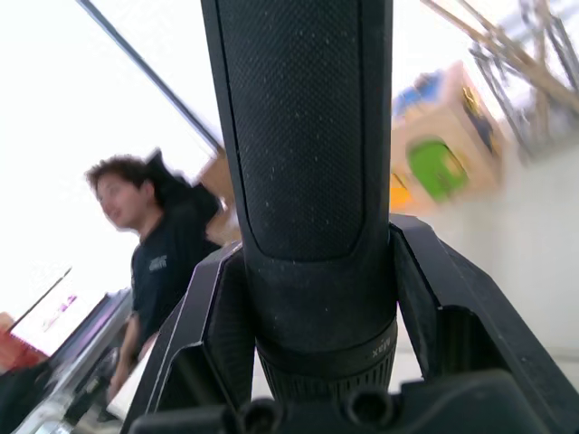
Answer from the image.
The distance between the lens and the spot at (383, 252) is 0.075 m.
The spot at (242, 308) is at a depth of 0.081 m.
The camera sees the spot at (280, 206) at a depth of 0.066 m.
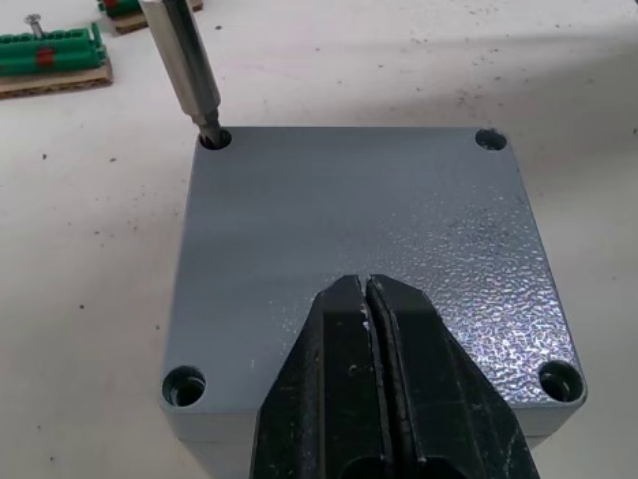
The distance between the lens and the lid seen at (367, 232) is 0.113 m.
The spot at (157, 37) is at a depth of 0.107 m.
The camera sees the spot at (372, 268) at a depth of 0.108 m.
